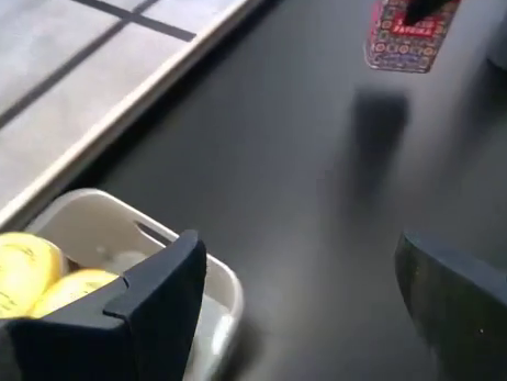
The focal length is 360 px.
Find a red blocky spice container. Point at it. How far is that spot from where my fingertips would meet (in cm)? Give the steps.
Where the fingertips would meet: pixel (299, 250), depth ≈ 11.0 cm
Red blocky spice container: pixel (403, 46), depth ≈ 33.0 cm
Ahead = object depth − fingertip depth = 33.0 − 11.0 = 22.0 cm
Right of the fingertips ≈ 11.8 cm
Down from the fingertips ≈ -15.1 cm
Total distance = √(ahead² + right² + down²) = √(22.0² + 11.8² + (-15.1)²) = 29.2 cm
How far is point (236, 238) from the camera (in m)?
0.30
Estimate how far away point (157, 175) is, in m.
0.35
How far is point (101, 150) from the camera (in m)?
0.34
